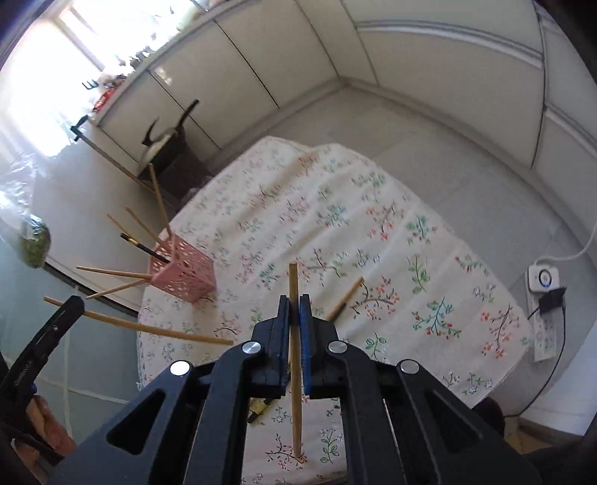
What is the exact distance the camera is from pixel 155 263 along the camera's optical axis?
1.162 ft

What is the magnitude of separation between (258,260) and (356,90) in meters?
1.183

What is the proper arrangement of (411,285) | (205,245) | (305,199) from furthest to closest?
(205,245), (305,199), (411,285)

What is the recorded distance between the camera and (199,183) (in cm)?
102.5

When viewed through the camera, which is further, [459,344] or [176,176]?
[176,176]

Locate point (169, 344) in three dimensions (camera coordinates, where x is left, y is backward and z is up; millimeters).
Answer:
(245, -370, -191)

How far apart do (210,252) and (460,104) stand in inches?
31.65

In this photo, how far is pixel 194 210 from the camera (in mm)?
542

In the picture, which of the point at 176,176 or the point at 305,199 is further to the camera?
the point at 176,176

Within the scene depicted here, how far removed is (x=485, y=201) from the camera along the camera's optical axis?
457 mm

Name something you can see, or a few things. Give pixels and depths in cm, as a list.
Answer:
- basket (183, 276): 33.7 cm

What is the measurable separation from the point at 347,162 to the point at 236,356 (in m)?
0.376

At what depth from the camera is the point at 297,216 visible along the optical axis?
1.217ft

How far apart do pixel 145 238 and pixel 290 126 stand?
923 mm

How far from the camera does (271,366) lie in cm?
7.1

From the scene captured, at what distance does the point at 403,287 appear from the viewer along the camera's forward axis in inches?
9.32

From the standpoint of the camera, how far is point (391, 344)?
0.212 metres

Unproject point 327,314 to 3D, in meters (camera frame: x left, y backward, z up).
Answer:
(-0.038, -0.265, -0.081)
